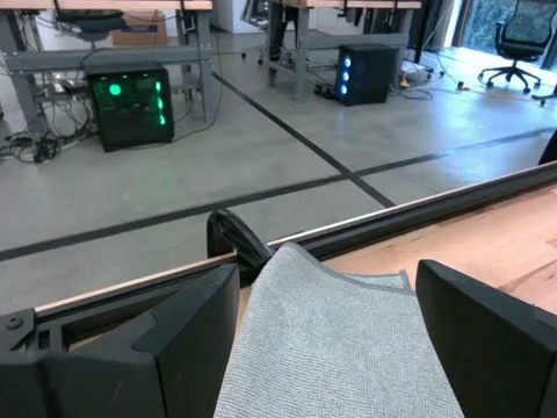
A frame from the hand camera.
Question: Should the gripper go up or down in the onboard camera view so it's aimed squarely at the grey cloth at (334, 338)?
Answer: down

Question: How far away along the pointing direction is the grey cloth at (334, 338) from the gripper fingertips? Report lengths in inches. Just the number.
Answer: 4.4

Question: how much left or right till im lined up with the grey cloth at (334, 338)
Report lengths in inches. Just the number. Use signs: + is right.
Answer: +0.7

